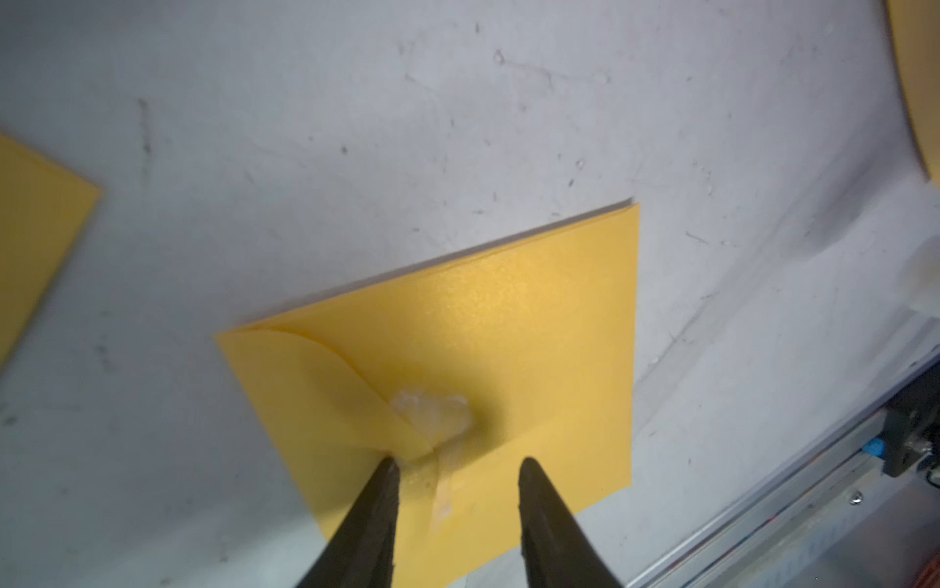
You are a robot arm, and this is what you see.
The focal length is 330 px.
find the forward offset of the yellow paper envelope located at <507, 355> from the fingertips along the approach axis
0.017m
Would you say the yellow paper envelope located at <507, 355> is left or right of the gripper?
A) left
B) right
B
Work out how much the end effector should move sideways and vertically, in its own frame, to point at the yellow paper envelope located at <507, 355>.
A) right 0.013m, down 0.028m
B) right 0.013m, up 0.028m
B
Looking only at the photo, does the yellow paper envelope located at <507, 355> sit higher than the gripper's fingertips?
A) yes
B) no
A
